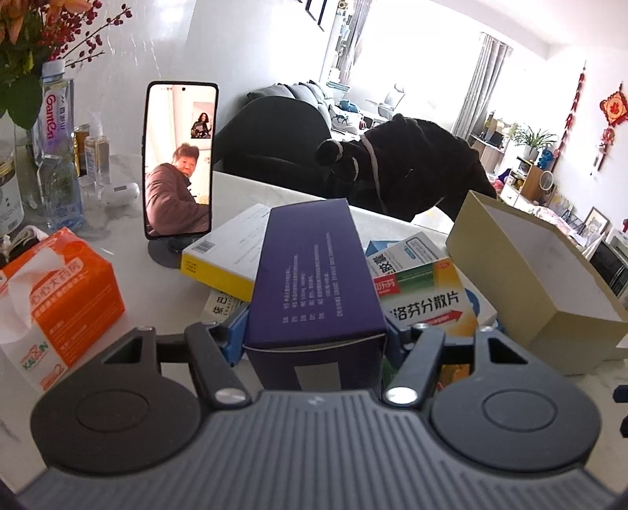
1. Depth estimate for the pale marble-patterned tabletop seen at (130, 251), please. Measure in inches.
12.2in
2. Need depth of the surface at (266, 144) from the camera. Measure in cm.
108.7cm
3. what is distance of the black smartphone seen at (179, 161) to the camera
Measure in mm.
264mm
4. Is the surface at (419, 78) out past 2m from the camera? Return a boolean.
true
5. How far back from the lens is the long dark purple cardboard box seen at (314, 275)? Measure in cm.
13.3cm
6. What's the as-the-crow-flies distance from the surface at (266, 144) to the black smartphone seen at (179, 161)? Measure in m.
0.878m
